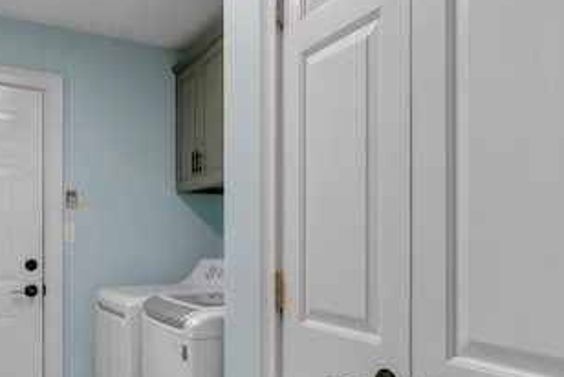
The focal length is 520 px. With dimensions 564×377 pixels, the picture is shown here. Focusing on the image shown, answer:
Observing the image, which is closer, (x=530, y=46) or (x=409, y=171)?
(x=530, y=46)

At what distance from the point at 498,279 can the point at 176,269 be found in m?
2.64

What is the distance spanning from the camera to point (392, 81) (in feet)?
3.48

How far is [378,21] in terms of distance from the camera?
1121 mm

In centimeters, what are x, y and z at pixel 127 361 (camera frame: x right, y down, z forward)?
(-69, 77, 225)

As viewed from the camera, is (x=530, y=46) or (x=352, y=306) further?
(x=352, y=306)

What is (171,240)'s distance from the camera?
10.6 feet

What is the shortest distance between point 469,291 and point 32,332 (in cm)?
264

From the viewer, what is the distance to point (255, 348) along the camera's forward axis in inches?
56.4

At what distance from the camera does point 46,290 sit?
284cm

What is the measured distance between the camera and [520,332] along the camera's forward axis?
782 millimetres

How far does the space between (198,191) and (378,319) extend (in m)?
2.29

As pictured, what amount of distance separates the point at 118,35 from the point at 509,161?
280cm

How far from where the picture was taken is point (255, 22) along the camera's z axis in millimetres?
1542

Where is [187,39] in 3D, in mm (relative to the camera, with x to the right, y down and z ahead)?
(-560, -865, 3244)

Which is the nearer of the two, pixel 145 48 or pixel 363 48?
pixel 363 48

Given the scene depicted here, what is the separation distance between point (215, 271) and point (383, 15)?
1999mm

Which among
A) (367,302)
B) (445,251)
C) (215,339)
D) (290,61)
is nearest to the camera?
(445,251)

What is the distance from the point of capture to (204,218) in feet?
11.1

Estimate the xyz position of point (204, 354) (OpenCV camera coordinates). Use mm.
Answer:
(-250, 538, 1637)

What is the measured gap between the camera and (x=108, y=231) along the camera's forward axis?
306 centimetres

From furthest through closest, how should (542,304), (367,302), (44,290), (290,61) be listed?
(44,290)
(290,61)
(367,302)
(542,304)

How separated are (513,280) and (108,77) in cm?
283
